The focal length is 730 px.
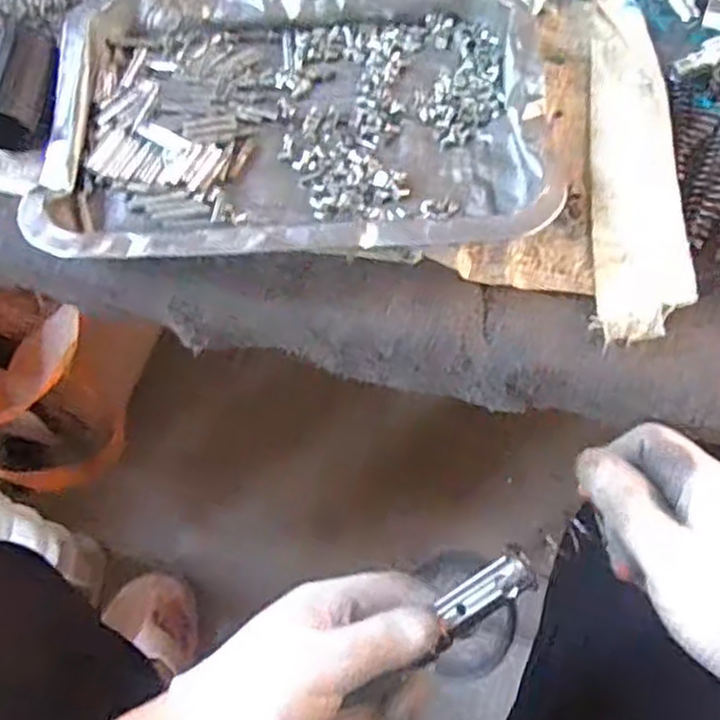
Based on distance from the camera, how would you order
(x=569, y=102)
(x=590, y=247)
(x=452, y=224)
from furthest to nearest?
(x=569, y=102) → (x=590, y=247) → (x=452, y=224)

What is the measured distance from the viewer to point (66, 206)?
14.48 inches

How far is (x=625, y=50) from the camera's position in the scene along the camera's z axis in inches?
15.99

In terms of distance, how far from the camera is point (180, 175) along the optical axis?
1.226ft

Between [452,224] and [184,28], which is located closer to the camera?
[452,224]

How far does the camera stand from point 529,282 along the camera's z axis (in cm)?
34.9

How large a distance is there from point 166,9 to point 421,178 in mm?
178

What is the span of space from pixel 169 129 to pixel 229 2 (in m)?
0.092

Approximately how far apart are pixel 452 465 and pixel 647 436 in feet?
1.960

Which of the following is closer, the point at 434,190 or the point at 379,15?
the point at 434,190

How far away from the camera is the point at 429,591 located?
1.225 ft

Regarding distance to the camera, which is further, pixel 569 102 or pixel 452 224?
pixel 569 102

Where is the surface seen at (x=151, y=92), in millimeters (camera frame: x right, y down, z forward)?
(-114, -148, 395)

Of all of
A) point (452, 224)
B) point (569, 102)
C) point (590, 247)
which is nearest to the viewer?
point (452, 224)

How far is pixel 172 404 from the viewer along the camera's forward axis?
93.2 centimetres

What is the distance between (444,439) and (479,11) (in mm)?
607

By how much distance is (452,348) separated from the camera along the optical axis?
0.348m

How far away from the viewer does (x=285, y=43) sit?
41.6cm

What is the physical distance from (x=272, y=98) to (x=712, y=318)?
0.260m

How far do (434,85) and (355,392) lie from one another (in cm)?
60.5

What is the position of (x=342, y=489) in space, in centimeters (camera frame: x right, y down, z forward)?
(-2.1, 16.4, 95.2)

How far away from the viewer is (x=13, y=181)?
386 mm

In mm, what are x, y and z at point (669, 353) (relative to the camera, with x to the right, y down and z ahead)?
(146, -3, 336)
